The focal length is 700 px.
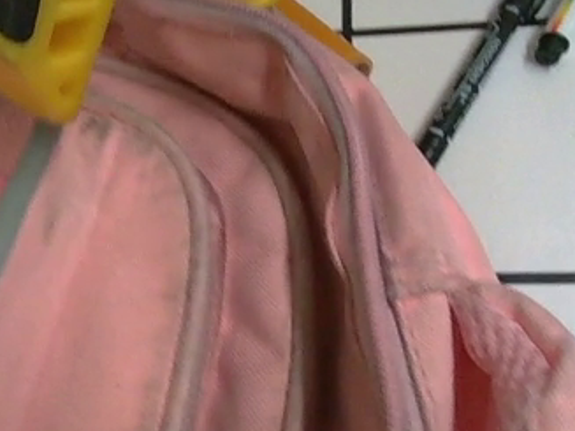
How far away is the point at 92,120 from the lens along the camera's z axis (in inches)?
6.95

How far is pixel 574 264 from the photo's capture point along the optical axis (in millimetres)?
223

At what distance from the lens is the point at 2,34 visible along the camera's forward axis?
0.385 feet

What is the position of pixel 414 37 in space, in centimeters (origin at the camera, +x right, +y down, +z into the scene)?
(4.7, -6.7, 26.6)

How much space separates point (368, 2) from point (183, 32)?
0.125m

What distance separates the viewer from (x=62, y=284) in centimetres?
15.9

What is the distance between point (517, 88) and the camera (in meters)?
0.251

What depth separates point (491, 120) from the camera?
0.809 feet

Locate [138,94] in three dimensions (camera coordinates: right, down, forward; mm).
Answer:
(-39, -32, 181)

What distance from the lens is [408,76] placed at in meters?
0.259

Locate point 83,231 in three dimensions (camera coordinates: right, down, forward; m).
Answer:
(-0.049, 0.004, 0.164)

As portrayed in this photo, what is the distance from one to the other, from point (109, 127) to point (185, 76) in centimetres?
2.4

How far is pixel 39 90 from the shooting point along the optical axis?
0.132 metres

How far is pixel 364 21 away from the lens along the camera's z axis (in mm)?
272
